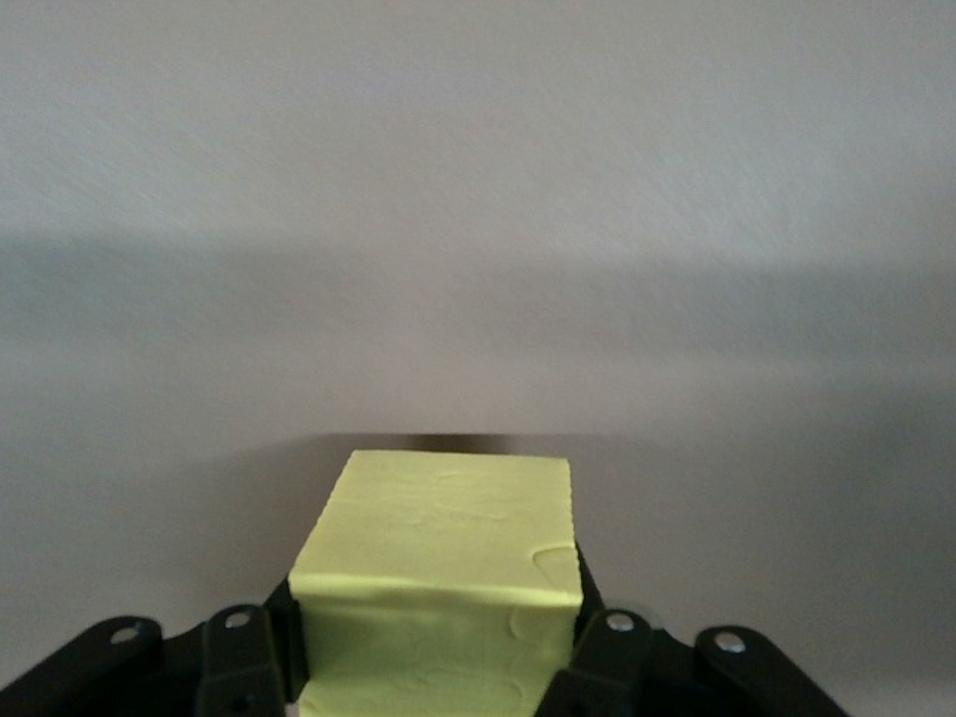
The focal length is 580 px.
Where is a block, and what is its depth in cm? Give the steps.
Pixel: (436, 578)
Endpoints: (290, 584), (580, 584)
Size in the image = 580 − 290 = 290 px
Physical size ≈ 5.9 cm
Distance from the camera = focal length × physical size ÷ size in the image = 580 × 5.9 ÷ 290 = 11.8 cm
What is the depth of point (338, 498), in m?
0.14
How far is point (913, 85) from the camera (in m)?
0.19
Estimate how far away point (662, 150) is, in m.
0.18
